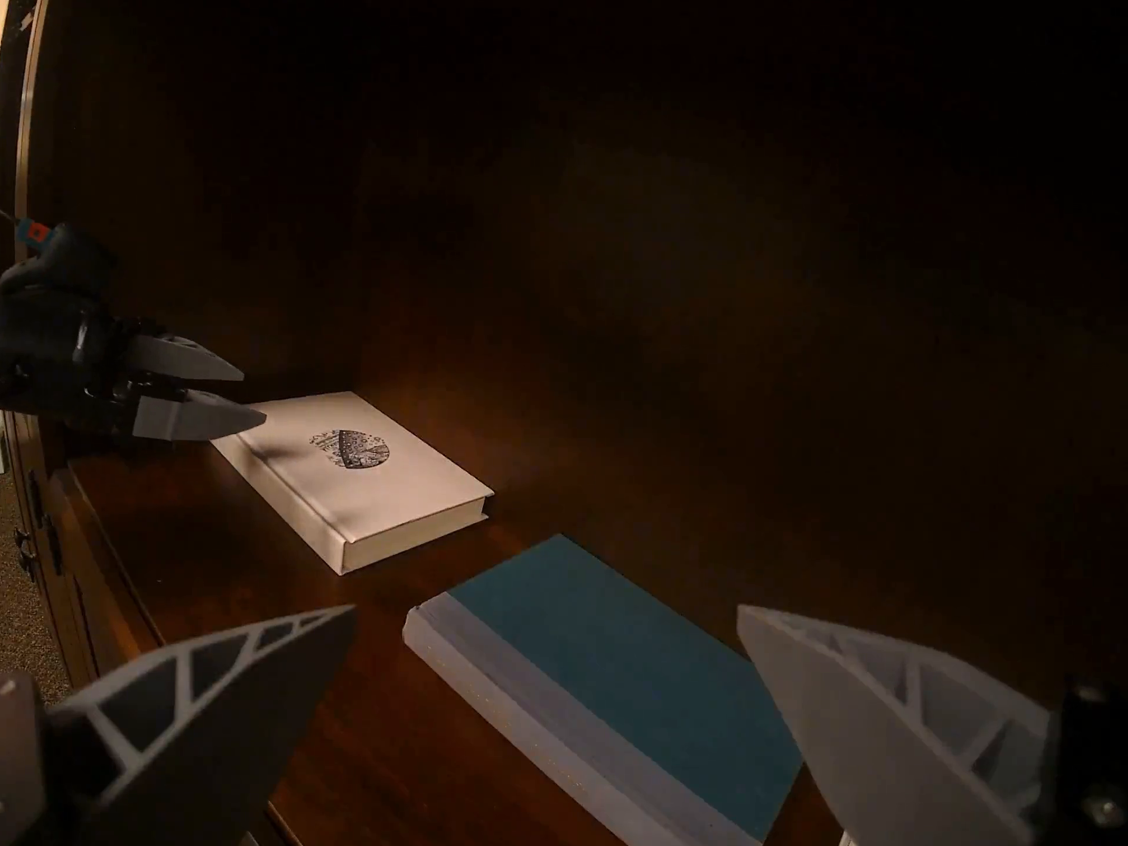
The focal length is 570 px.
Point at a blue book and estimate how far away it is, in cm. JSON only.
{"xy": [638, 713], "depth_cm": 33.1}
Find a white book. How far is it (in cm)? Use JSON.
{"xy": [363, 491], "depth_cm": 46.4}
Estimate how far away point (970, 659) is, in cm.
30.4
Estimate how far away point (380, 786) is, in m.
0.282
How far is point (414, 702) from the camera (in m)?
0.335
